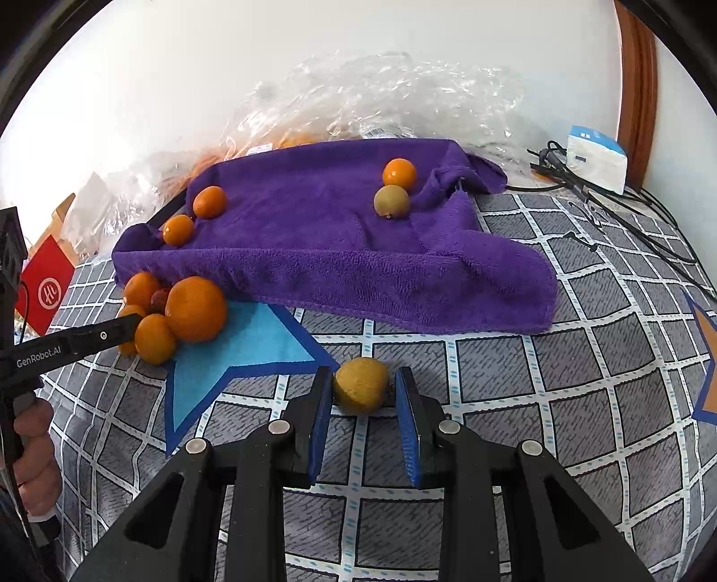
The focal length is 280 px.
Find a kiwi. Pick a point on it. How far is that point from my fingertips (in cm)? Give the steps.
Where the fingertips would meet: pixel (365, 381), depth ~ 12.9 cm
Kiwi: pixel (392, 203), depth ~ 19.0 cm
Ahead = object depth - fingertip depth = 19.0 - 12.9 = 6.1 cm
Right of the fingertips ~ 2.0 cm
Down from the fingertips ~ -11.0 cm
Straight-line distance = sqrt(ahead**2 + right**2 + down**2) = sqrt(6.1**2 + 2.0**2 + (-11.0)**2) = 12.7 cm
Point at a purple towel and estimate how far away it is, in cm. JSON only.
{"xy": [300, 235], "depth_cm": 20.7}
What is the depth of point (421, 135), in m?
0.275
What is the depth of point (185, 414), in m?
0.124
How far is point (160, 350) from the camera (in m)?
0.141
